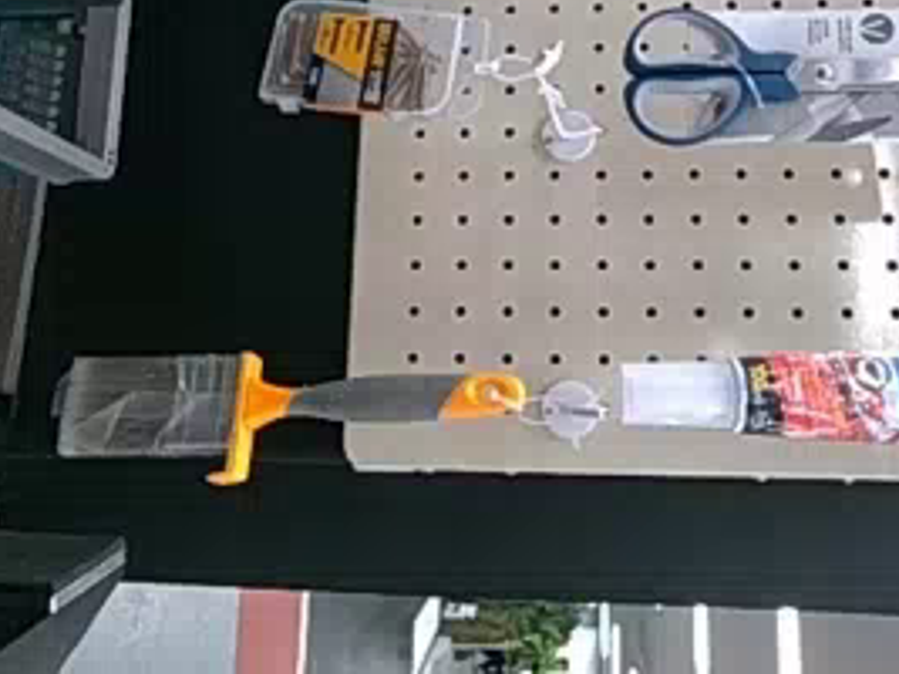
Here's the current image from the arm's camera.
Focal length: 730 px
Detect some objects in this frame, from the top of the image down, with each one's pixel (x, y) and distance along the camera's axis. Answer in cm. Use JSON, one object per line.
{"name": "orange and gray scraper", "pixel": [176, 406], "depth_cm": 36.7}
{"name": "white hook", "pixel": [570, 409], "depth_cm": 42.7}

